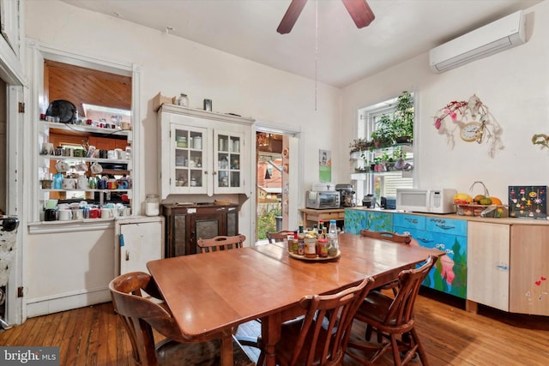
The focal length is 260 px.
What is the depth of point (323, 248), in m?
1.75
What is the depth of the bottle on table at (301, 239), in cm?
179.7
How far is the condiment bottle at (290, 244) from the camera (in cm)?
186.3
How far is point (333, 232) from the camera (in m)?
1.82
